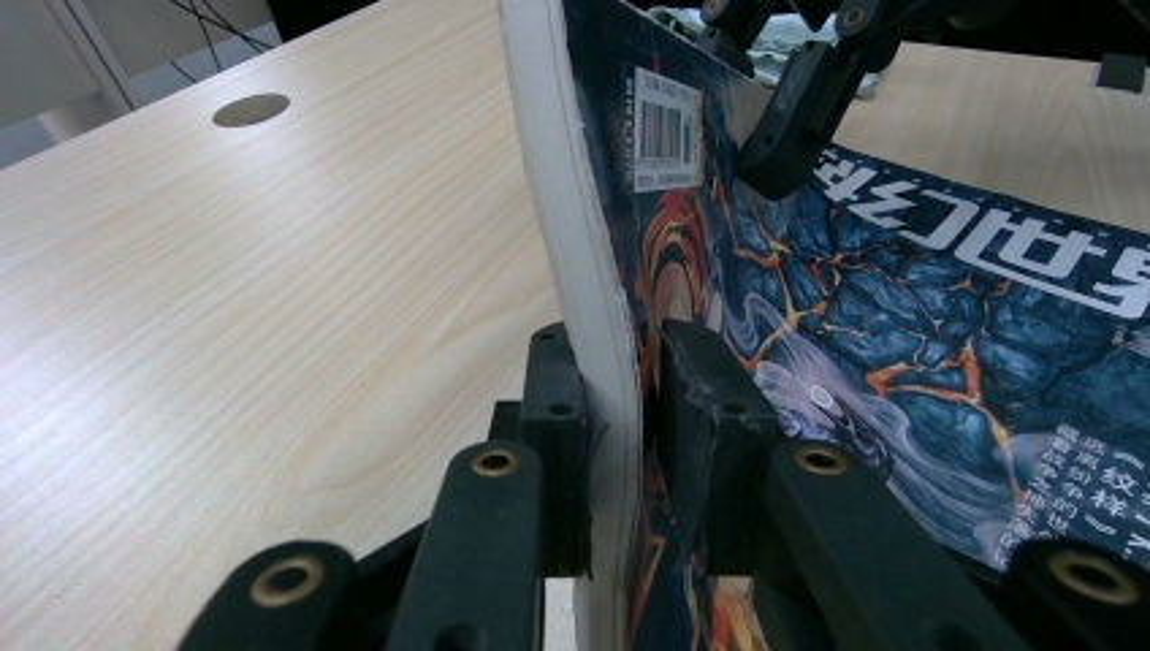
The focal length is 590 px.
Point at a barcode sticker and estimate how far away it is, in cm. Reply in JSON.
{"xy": [665, 134], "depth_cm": 12.1}
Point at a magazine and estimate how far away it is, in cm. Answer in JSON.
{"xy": [869, 337], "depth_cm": 20.6}
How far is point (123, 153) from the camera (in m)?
0.360
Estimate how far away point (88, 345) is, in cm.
23.6
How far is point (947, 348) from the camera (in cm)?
20.0
